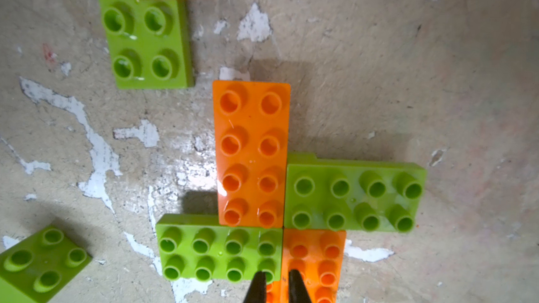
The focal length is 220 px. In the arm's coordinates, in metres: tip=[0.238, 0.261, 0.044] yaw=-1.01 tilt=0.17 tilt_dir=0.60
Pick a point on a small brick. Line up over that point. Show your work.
Small brick: pixel (30, 268)
Spot straight below the gripper: (277, 256)
Error right in the image ≈ -0.127 m
Error up in the image ≈ -0.005 m
Image right, in the arm's axes = (cos(yaw), sin(yaw)) = (cos(-1.01), sin(-1.01)) = (0.532, -0.847)
Image up, in the arm's axes = (-sin(yaw), cos(yaw)) = (0.847, 0.532)
Move = error right · image right + error up · image up = -0.127 · (0.532, -0.847) + (-0.005) · (0.847, 0.532) = (-0.072, 0.105) m
New position = tip + move = (0.238, 0.261) + (-0.072, 0.105) = (0.166, 0.366) m
Distance to move = √((-0.072)² + 0.105²) = 0.127 m
Lined up before the move (within 0.02 m)? 0.127 ≥ 0.02, so no
